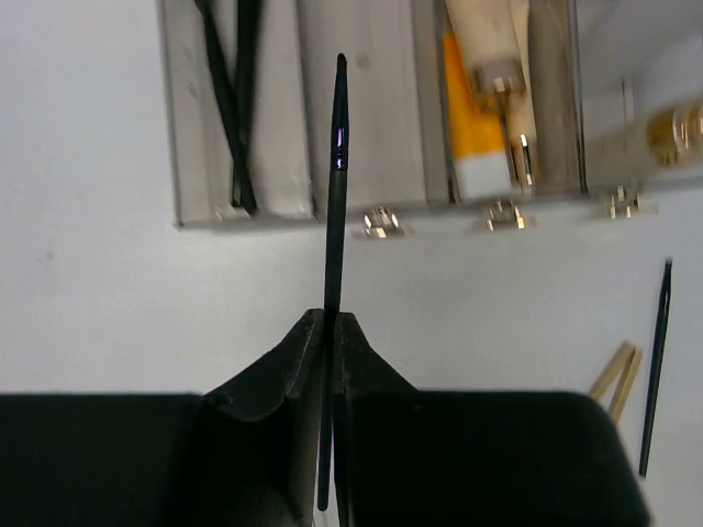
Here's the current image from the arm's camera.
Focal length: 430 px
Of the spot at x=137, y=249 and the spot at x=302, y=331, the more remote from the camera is the spot at x=137, y=249.
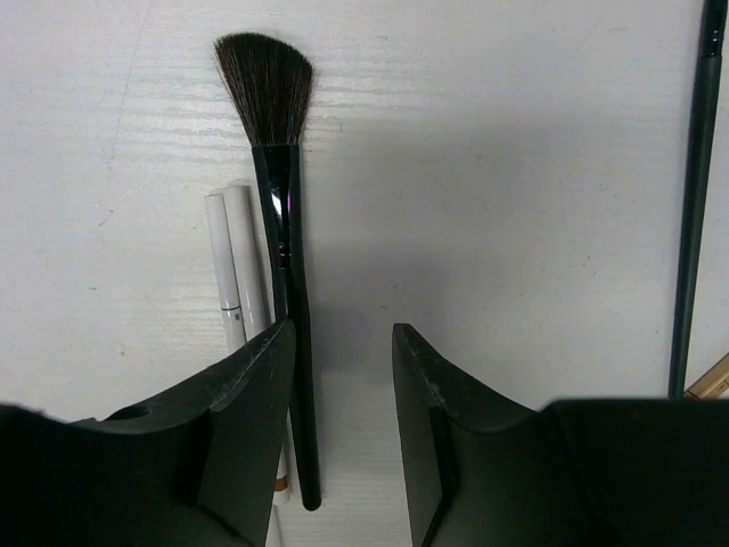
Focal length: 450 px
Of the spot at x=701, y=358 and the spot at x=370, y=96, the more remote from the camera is the spot at x=701, y=358.
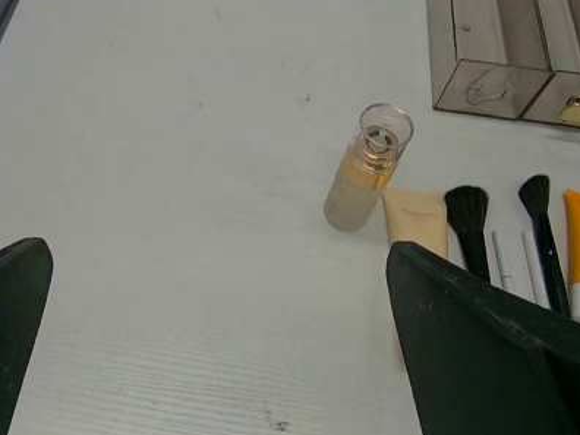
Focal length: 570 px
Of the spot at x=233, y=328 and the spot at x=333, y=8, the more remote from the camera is the spot at x=333, y=8.
